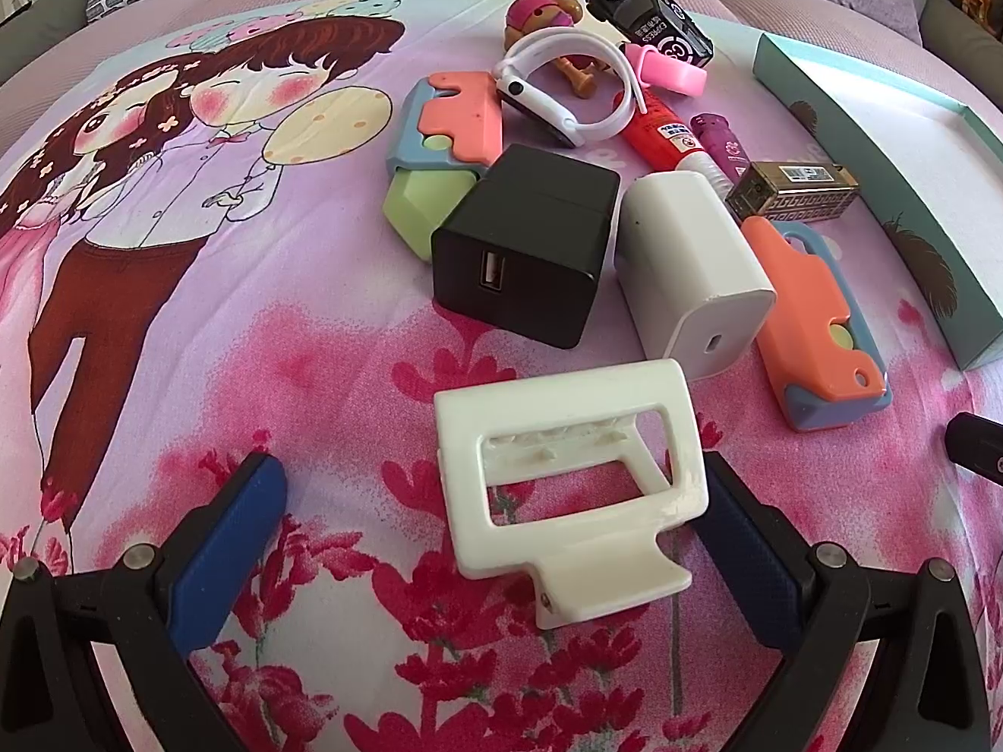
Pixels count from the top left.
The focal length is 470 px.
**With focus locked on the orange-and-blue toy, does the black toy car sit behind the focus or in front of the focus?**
Behind the focus.

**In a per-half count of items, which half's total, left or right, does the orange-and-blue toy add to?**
Right.

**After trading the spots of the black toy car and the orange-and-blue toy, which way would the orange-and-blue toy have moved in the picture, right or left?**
Left.

